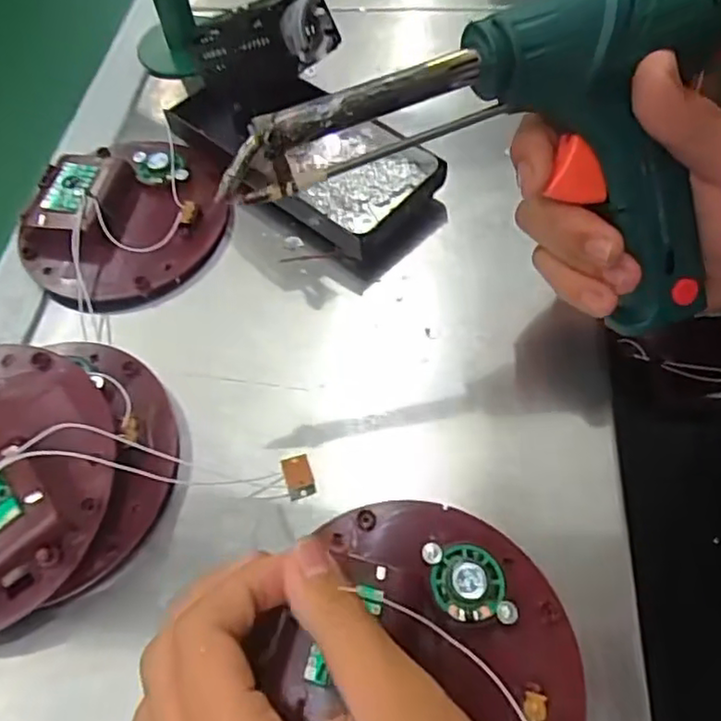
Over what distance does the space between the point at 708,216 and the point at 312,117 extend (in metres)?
0.16

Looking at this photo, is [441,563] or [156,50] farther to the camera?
[156,50]

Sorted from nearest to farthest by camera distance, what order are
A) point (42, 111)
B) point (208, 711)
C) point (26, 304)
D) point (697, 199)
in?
point (208, 711)
point (697, 199)
point (26, 304)
point (42, 111)

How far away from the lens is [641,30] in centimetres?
21.1

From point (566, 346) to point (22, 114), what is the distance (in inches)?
46.37

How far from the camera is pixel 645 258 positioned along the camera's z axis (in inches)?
10.34

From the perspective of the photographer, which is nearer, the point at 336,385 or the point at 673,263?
the point at 673,263

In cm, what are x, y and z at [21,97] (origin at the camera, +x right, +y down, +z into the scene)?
(-62.7, -48.7, 111.9)

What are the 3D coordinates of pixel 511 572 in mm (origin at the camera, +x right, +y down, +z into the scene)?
(59, 83, 264)

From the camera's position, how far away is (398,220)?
34.2 centimetres

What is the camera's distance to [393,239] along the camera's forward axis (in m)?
0.35

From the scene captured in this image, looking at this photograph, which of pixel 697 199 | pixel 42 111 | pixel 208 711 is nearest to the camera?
pixel 208 711

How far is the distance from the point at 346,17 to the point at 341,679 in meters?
0.43

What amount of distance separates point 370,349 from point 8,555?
10.90 inches

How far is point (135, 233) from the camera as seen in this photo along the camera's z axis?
387 millimetres

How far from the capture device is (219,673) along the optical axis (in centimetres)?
19.8

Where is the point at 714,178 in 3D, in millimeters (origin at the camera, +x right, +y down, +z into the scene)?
(130, -68, 235)

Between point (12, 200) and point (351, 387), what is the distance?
1099mm

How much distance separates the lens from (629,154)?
0.24 m

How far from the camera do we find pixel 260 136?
203 mm

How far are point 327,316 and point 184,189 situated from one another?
0.477 feet

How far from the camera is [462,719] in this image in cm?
20.6

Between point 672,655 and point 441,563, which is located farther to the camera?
point 672,655
